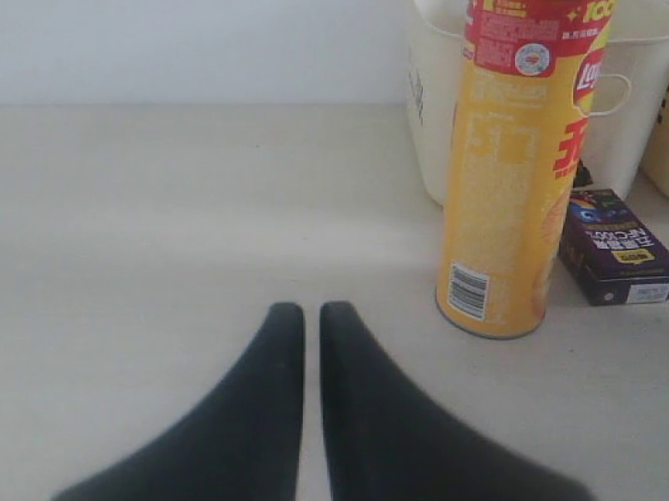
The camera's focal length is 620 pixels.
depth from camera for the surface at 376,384 0.086 m.
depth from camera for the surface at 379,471 0.062 m.
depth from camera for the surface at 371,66 0.643 m.
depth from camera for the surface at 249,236 0.464 m.
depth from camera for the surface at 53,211 0.496 m.
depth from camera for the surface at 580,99 0.295 m.
